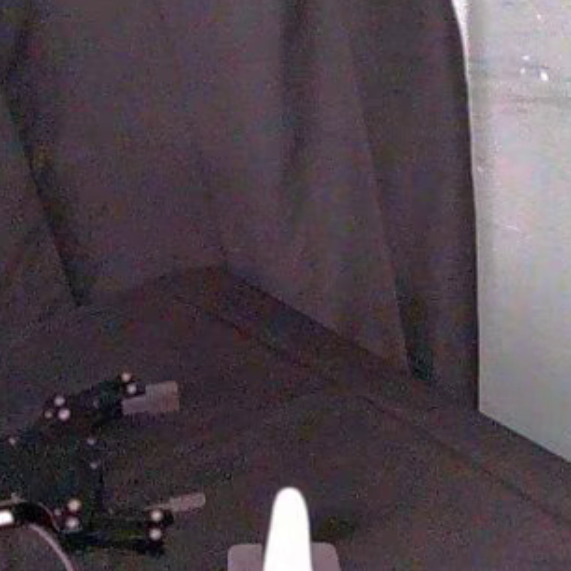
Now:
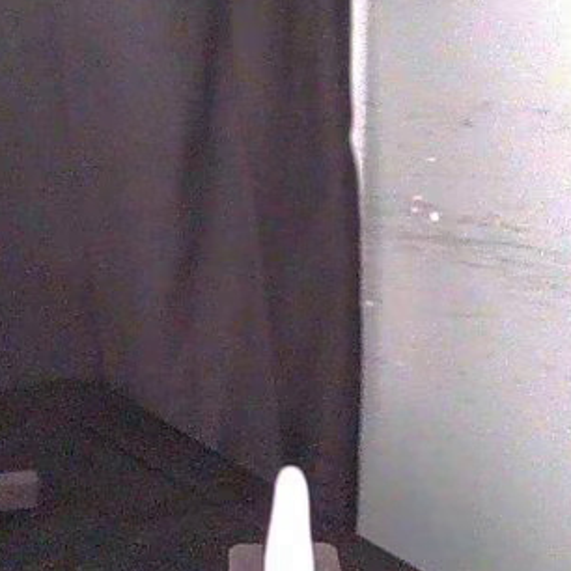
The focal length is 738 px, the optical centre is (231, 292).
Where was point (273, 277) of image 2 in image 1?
[380, 152]
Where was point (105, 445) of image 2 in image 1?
[231, 329]
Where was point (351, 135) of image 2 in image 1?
out of view
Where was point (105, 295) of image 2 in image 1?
[219, 186]
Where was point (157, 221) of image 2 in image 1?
[262, 109]
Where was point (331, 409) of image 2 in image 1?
[445, 276]
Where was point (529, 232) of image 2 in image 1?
out of view
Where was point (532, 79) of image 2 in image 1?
out of view
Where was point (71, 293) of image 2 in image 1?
[188, 188]
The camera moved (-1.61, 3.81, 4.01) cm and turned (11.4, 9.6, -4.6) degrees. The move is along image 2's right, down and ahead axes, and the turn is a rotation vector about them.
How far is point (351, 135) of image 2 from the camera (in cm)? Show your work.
Same point in image 1: out of view, so can't triangulate
Depth ~ 83.9 cm
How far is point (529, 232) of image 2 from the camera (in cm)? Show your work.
Same point in image 1: out of view, so can't triangulate
Depth ~ 71.3 cm
